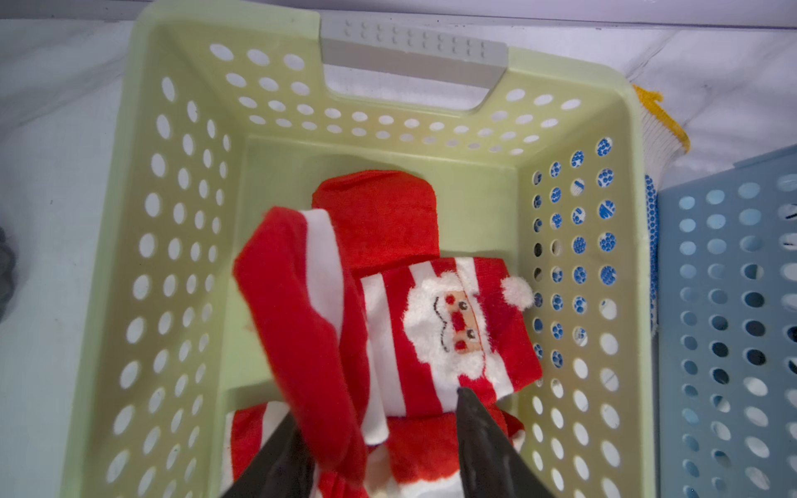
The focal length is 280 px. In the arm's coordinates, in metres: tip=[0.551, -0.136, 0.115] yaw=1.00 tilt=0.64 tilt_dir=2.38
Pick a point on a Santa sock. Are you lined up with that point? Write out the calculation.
Santa sock: at (449, 328)
Going straight down, the gripper lands at: (380, 369)
Error right in the image ≈ 0.039 m
Error up in the image ≈ 0.017 m
Image right, in the arm's axes = (cos(yaw), sin(yaw)) = (cos(1.00), sin(1.00)) = (0.540, 0.841)
Image up, in the arm's axes = (-sin(yaw), cos(yaw)) = (-0.841, 0.540)
Move = error right * image right + error up * image up = 0.039 * (0.540, 0.841) + 0.017 * (-0.841, 0.540) = (0.007, 0.042) m
Goal = tip + move = (0.551, -0.136) + (0.007, 0.042) = (0.558, -0.094) m
Distance to move = sqrt(0.007^2 + 0.042^2) = 0.043 m
Lined up (within 0.02 m)? 0.043 >= 0.02, so no
